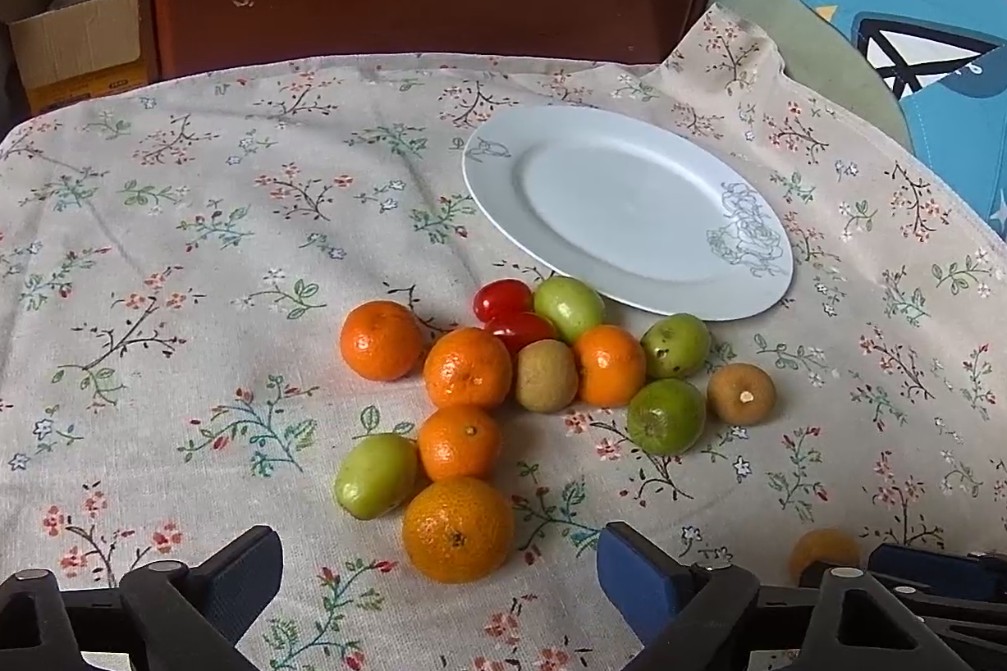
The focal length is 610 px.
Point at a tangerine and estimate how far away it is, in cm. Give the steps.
Pixel: (380, 333)
Endpoints: (339, 340), (423, 340)
Apparent span = 423 - 339 = 84 px
Real span ≈ 3.2 cm
Depth = focal length · real span / apparent span = 610 · 3.2 / 84 = 23.2 cm
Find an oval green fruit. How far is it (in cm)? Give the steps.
Pixel: (375, 477)
Endpoints: (359, 518), (394, 434)
Apparent span = √((394 - 359)² + (518 - 434)²) = 91 px
Real span ≈ 3.0 cm
Depth = focal length · real span / apparent span = 610 · 3.0 / 91 = 20.1 cm
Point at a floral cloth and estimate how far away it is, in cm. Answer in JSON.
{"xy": [129, 385], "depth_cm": 22.4}
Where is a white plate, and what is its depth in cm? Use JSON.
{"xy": [616, 203], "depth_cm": 33.7}
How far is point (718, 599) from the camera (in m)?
0.085
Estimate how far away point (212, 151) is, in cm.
33.5
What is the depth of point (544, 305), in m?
0.258
